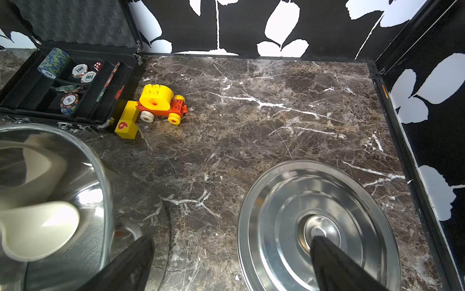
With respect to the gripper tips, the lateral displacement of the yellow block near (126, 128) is 0.221 m to the left.
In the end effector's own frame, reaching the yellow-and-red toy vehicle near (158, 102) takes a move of 0.150 m to the left, 0.019 m up and 0.277 m forward.
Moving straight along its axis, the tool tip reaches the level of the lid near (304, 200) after 0.159 m.
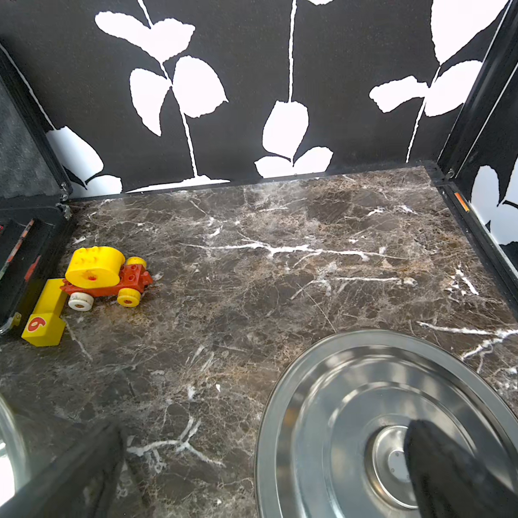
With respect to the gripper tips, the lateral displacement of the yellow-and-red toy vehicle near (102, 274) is 0.197 m to the left.
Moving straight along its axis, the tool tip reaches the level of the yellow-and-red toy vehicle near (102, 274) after 0.250 m.
